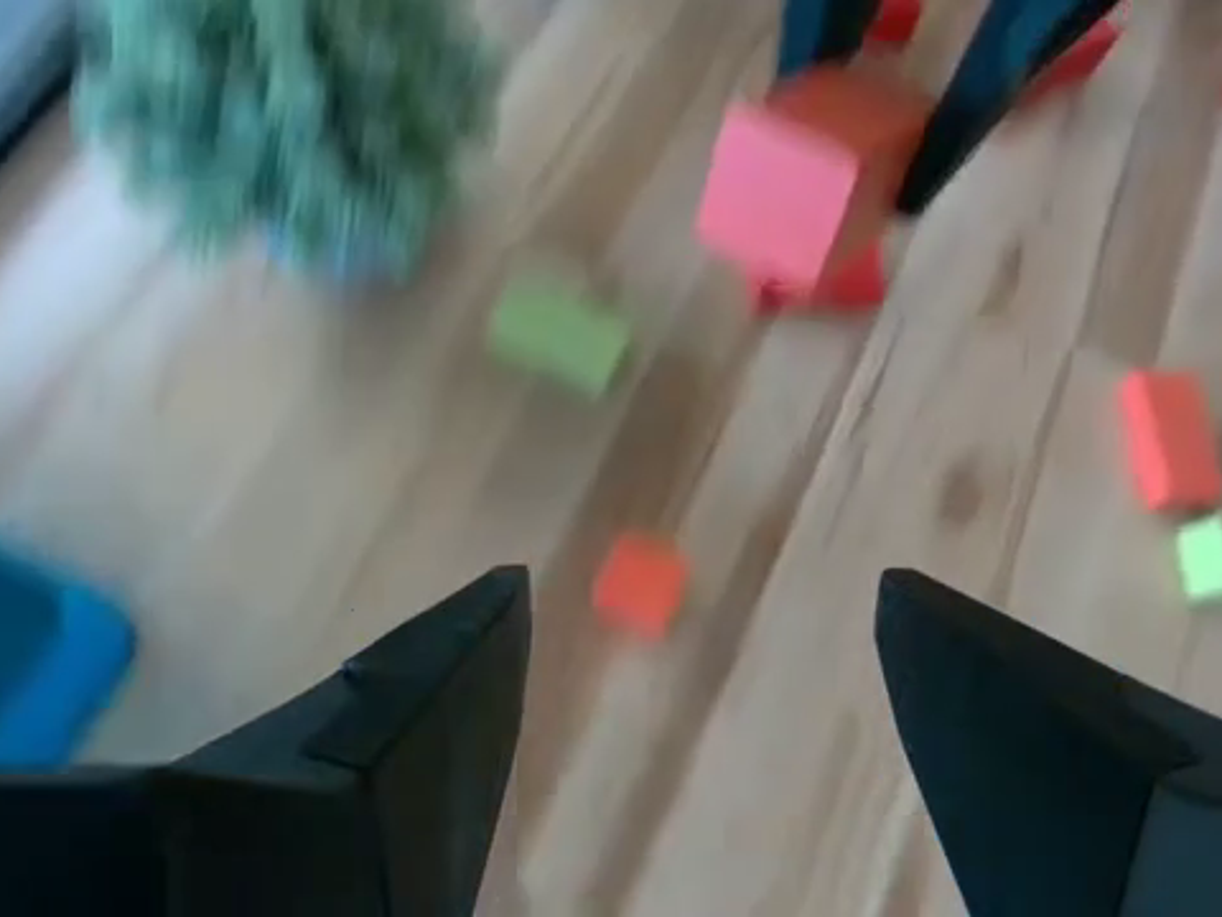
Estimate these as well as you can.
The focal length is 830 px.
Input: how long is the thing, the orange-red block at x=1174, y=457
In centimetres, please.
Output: 6 centimetres.
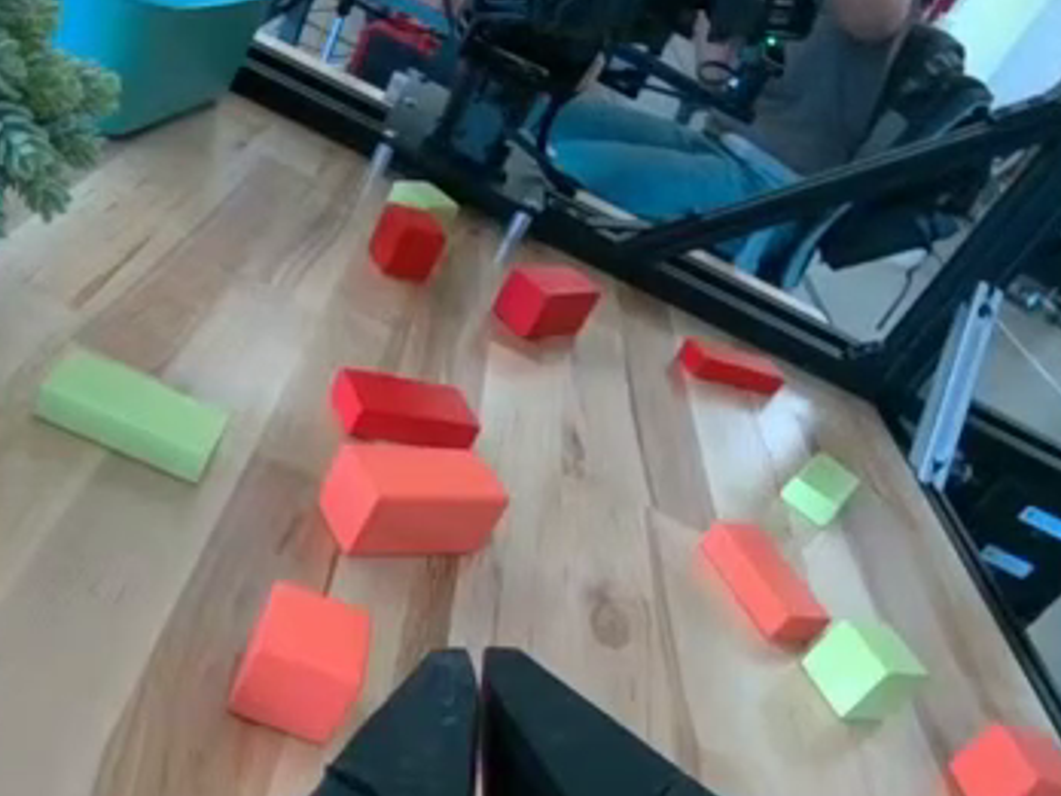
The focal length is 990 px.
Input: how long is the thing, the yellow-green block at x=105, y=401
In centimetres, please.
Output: 6 centimetres.
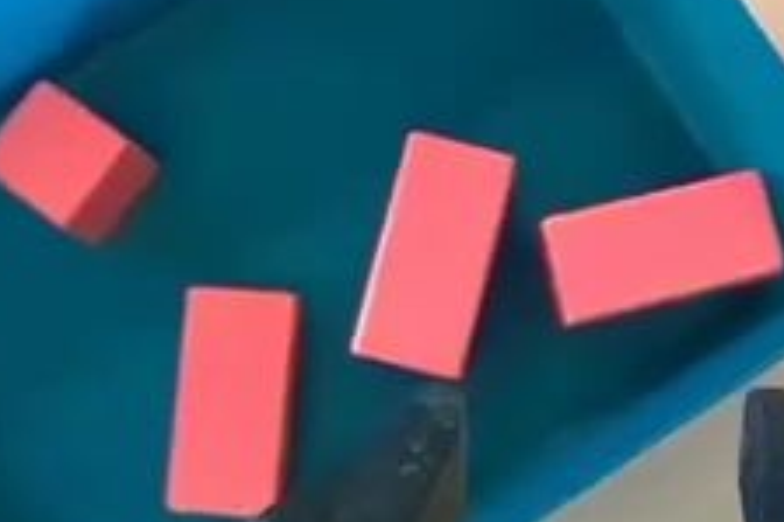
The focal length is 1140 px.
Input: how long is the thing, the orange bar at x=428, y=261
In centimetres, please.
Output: 6 centimetres.
